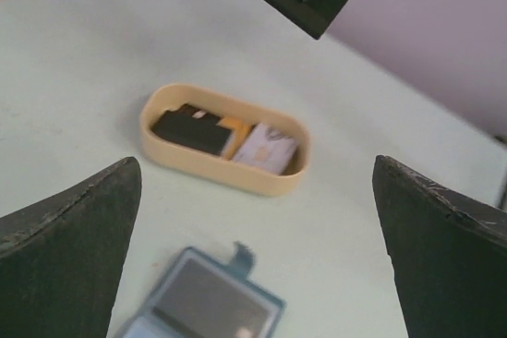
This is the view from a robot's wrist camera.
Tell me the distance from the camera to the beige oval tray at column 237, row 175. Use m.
0.418 metres

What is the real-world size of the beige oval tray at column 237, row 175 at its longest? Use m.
0.193 metres

